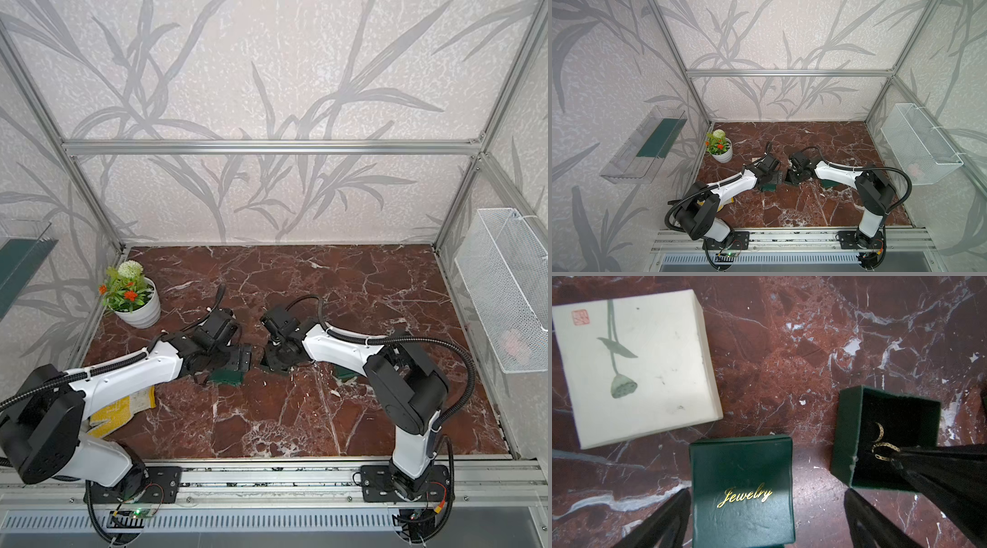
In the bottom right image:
How does the arm need to move the fingertips, in the gripper frame, to reach the white box seen at (646, 370)?
[A] 0.082 meters left, 0.065 meters down and 0.040 meters forward
[B] 0.082 meters right, 0.065 meters up and 0.040 meters forward
[C] 0.082 meters left, 0.065 meters up and 0.040 meters forward
[D] 0.082 meters right, 0.065 meters down and 0.040 meters forward
Answer:
C
